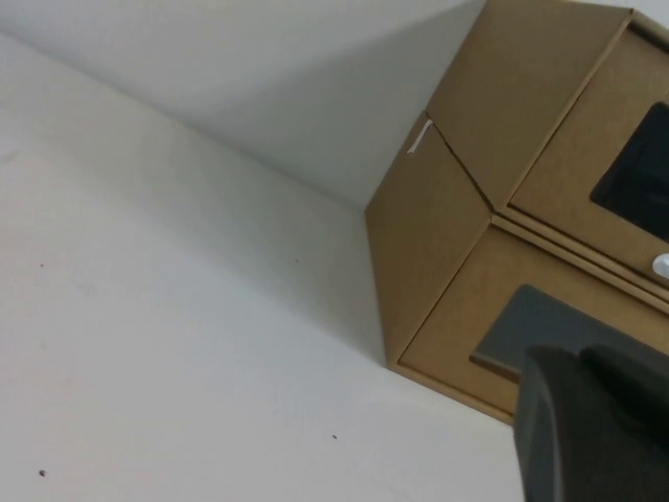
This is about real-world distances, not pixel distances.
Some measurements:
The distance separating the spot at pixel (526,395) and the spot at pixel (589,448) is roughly 3.3 centimeters.
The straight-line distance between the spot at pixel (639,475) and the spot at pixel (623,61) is 29.8 centimeters.
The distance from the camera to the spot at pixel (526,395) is 11.5 centimeters.
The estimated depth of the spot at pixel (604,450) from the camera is 8.1 centimeters.
